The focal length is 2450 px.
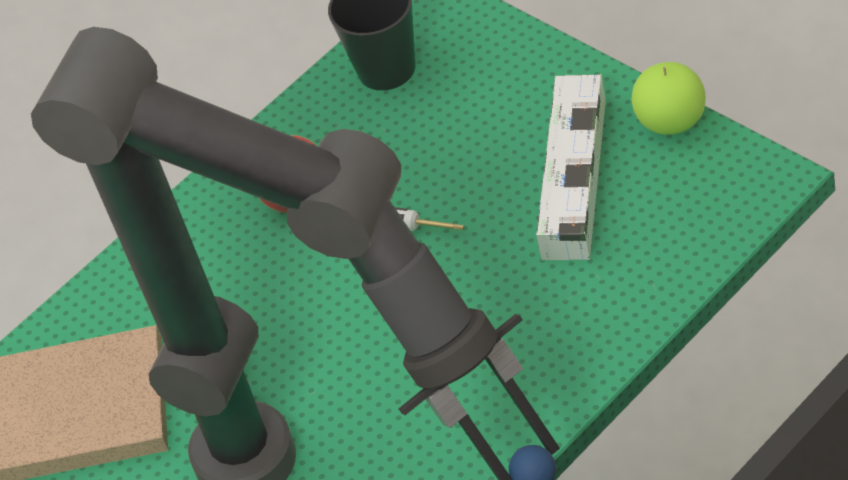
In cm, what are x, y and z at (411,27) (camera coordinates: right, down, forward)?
(-1.2, -21.1, 242.4)

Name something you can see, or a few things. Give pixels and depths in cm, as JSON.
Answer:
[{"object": "box", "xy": [571, 168], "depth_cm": 230.2}, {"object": "cup", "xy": [376, 39], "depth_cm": 239.4}]

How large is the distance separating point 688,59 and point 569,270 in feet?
4.10

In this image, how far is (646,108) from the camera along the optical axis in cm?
232.3

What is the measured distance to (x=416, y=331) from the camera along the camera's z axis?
6.432 ft

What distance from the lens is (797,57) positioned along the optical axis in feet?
11.26

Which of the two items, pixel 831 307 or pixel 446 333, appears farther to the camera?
pixel 831 307

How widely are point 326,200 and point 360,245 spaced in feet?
0.17

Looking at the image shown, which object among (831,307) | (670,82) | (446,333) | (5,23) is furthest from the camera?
(5,23)

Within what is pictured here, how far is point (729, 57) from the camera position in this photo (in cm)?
345.5

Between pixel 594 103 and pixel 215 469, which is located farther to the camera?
pixel 594 103

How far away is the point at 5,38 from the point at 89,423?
1.62m

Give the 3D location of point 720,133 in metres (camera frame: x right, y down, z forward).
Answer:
(0.285, -0.102, 2.350)

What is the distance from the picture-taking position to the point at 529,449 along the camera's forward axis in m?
2.03

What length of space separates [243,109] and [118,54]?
1.74m

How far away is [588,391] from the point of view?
2179mm

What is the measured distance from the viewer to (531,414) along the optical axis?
202.6 centimetres

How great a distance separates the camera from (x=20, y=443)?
87.57 inches
